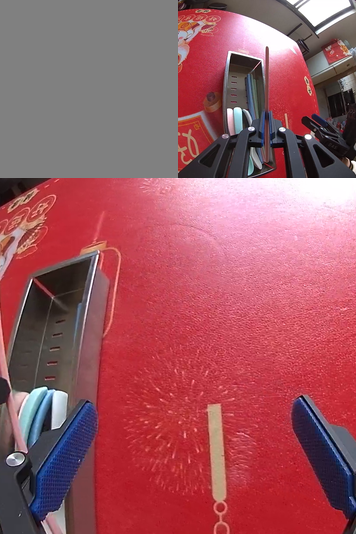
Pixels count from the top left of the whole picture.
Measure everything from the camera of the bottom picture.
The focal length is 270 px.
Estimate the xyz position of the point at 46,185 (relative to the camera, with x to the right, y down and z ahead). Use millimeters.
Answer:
(-302, -372, 464)

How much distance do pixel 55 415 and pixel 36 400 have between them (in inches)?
0.92

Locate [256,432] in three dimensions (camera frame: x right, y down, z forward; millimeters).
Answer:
(53, 54, 177)

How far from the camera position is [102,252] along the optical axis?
0.966ft

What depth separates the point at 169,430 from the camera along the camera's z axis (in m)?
0.20

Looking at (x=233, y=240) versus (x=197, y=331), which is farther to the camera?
(x=233, y=240)

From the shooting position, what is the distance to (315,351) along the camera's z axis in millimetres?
184

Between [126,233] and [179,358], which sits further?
[126,233]

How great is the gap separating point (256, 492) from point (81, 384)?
14.8 cm

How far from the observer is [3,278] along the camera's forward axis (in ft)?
1.16

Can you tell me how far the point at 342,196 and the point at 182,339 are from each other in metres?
0.25

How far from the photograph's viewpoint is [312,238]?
0.726 ft

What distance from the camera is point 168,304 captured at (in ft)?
0.78

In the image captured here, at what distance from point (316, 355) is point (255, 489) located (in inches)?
4.18

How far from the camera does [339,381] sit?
170mm

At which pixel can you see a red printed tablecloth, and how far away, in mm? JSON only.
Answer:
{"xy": [283, 283], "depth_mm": 213}

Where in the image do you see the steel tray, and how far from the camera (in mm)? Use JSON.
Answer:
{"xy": [90, 339], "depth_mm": 218}

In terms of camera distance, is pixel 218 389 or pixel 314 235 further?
pixel 314 235

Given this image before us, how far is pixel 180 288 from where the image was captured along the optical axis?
0.790 feet
